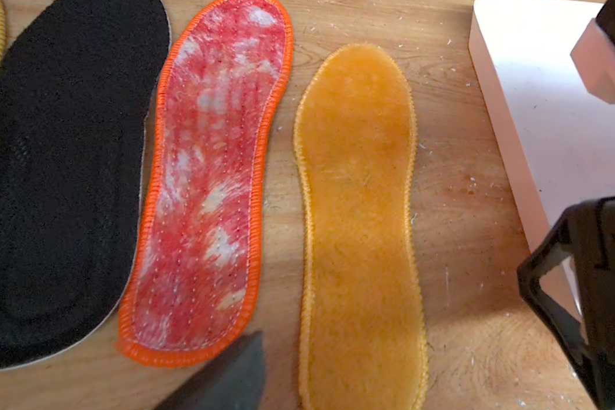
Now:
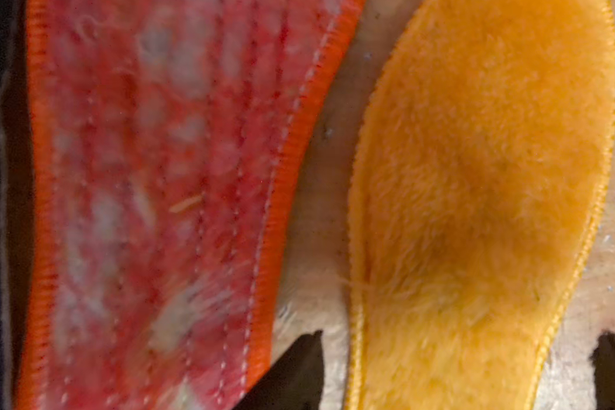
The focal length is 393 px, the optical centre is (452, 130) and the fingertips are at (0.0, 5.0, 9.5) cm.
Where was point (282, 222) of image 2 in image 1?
[262, 152]
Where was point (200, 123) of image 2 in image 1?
[223, 122]
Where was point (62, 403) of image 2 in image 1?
[159, 240]
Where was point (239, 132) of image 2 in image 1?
[240, 123]
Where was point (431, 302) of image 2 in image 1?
[340, 175]
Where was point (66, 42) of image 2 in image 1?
[171, 100]
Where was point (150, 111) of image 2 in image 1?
[202, 121]
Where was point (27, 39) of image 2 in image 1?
[157, 100]
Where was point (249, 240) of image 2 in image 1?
[247, 162]
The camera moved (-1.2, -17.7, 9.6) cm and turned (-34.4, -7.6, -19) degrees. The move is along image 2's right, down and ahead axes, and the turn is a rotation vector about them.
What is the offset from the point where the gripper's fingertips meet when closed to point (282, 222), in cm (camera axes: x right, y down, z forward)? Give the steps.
Match in image 1: (262, 152)
Lens distortion: small
With the camera's turn undone = (262, 152) rotated by (34.4, 7.6, 19) degrees = (338, -168)
Disparity in y = -168 - 222 = -390 px
Pixels from centre = -168 - 130 = -298 px
Depth = (focal length * move down - pixels from centre * move ahead) / disparity = (393 * (-17.7) - (-298) * 9.6) / (-390) = (-6956.1 - (-2860.8)) / (-390) = -4095.3 / (-390) = 10.5 cm
Right of the camera ≈ -4.6 cm
Down from the camera ≈ 2.3 cm
From the fingertips = (right, down, depth) - fingertips = (-4.6, 2.3, 10.5) - (0.0, 5.0, 9.5) = (-4.6, -2.7, 1.0) cm
Between the fingers? no
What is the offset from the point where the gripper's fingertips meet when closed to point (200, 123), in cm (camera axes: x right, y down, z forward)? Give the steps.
Match in image 1: (223, 122)
Lens distortion: small
With the camera's turn undone = (223, 122) rotated by (34.4, 7.6, 19) degrees = (297, -227)
Disparity in y = -227 - 123 = -350 px
Pixels from centre = -227 - 130 = -357 px
Depth = (focal length * move down - pixels from centre * move ahead) / disparity = (393 * (-17.7) - (-357) * 9.6) / (-350) = (-6956.1 - (-3427.2)) / (-350) = -3528.9 / (-350) = 10.1 cm
Right of the camera = (x - centre x) * depth / focal length = (200 - 452) * 10.1 / 393 = -6.5 cm
Down from the camera = (y - centre y) * depth / focal length = (123 - 130) * 10.1 / 393 = -0.2 cm
From the fingertips = (right, down, depth) - fingertips = (-6.5, -0.2, 10.1) - (0.0, 5.0, 9.5) = (-6.5, -5.2, 0.6) cm
Between the fingers? no
